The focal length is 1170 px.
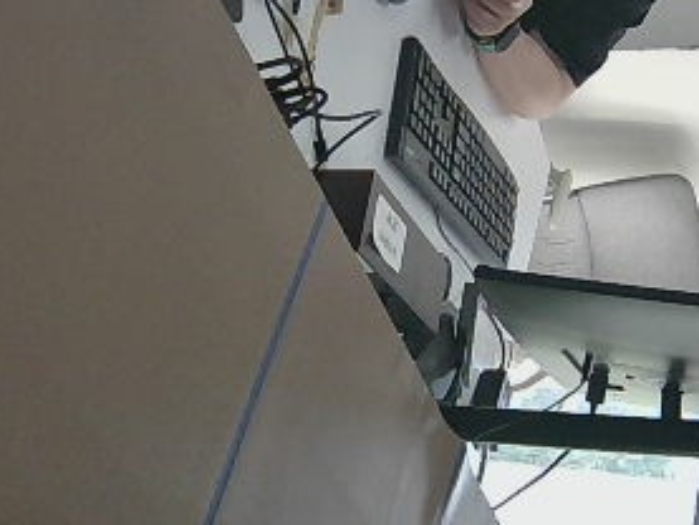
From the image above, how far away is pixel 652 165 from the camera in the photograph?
105.72 inches

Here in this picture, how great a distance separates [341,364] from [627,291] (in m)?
0.290

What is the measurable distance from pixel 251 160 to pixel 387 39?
50.7 centimetres

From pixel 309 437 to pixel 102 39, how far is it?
0.366 metres

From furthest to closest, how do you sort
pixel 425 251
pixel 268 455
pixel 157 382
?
pixel 425 251, pixel 268 455, pixel 157 382

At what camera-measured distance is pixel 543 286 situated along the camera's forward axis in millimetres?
1079

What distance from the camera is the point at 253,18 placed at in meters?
0.982

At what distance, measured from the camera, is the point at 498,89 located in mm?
1575

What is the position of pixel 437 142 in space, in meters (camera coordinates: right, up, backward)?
(0.102, 0.138, -1.346)

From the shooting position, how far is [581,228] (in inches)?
103.06

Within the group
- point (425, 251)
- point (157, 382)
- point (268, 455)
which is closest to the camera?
point (157, 382)

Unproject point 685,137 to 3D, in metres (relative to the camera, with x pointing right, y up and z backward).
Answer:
(0.741, 0.276, -2.567)

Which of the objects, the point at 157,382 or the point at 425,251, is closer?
the point at 157,382

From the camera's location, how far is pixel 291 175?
0.831 m

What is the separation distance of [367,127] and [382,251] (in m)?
0.183

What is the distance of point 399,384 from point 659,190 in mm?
1618

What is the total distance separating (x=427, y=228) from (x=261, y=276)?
23.56 inches

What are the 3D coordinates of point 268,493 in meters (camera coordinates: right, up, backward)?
(-0.056, -0.161, -0.818)

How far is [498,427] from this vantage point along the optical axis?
1.314 metres

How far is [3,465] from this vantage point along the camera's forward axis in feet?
1.863

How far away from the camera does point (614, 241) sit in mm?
2615
